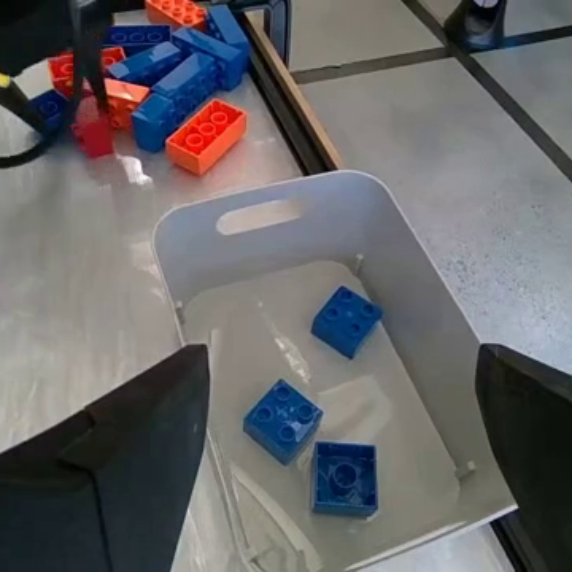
Looking at the block at (283,418), how wide is it? about 0.032 m
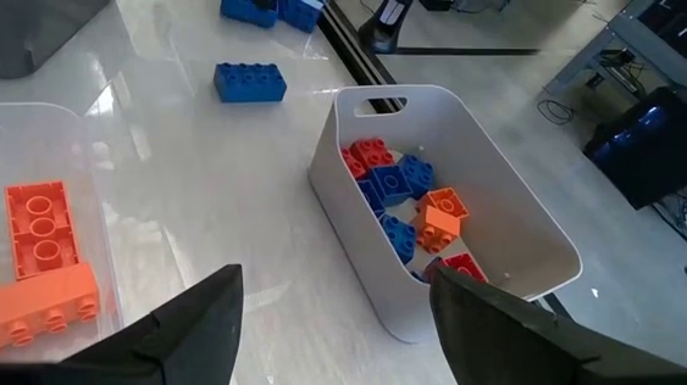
Looking at the blue block at (249,83), how wide is it? about 0.036 m
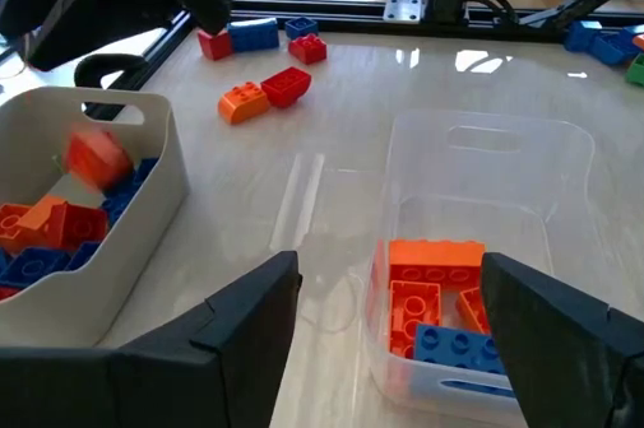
Looking at the red block at (287,84), how wide is it? about 0.035 m
